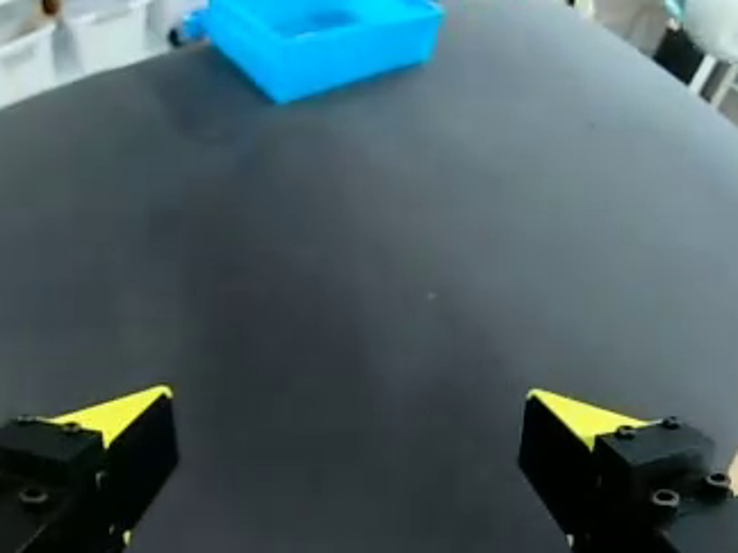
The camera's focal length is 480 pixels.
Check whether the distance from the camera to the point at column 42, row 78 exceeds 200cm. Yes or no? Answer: No.
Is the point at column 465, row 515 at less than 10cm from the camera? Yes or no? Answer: No.
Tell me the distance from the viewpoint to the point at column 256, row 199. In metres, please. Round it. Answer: 0.36m from the camera.
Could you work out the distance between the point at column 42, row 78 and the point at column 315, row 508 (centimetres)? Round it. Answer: About 158cm, straight-line.
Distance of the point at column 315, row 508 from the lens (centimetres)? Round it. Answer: That's 24cm.
